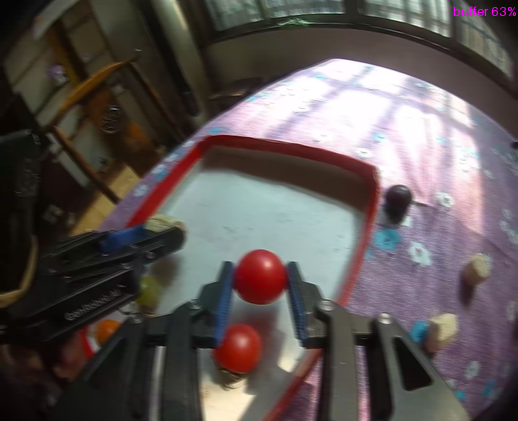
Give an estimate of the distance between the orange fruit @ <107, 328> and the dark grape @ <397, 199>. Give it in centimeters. 27.3 cm
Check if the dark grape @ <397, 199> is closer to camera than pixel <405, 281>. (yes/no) No
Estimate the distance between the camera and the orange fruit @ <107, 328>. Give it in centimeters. 11.5 cm
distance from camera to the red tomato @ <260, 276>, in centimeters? 10.4 cm
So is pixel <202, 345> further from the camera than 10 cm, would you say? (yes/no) No
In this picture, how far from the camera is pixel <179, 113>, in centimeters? 161.5 cm
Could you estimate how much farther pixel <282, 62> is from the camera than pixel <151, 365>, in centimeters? 102.1 cm
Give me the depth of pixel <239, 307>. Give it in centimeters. 13.8 cm
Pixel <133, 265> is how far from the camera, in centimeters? 9.2 cm
